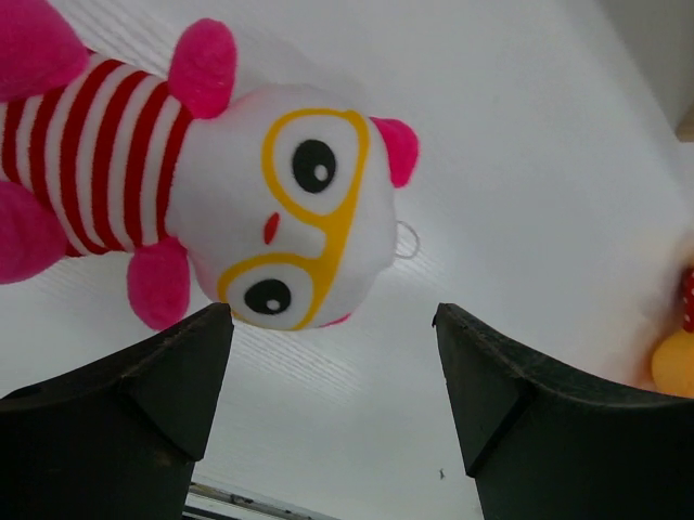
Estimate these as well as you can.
For this image, determine the depth of the surface at column 190, row 117. Answer: About 18 centimeters.
Does the surface at column 136, row 410 sit beyond the 4.9 centimeters mark from the camera? Answer: Yes.
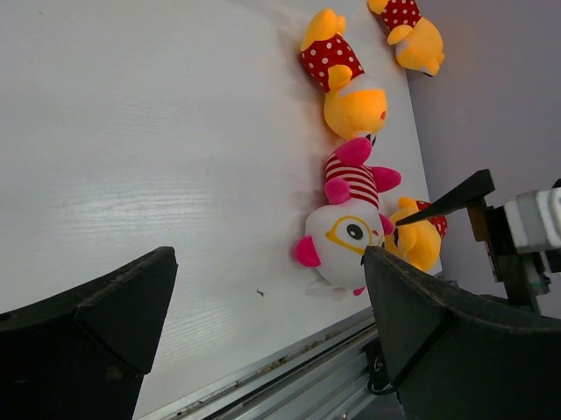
For this image, determine the depth of the surface at column 330, row 304. Answer: About 47 centimeters.
Does the surface at column 36, row 388 sit beyond the 2.9 centimeters mark from the camera? Answer: Yes.
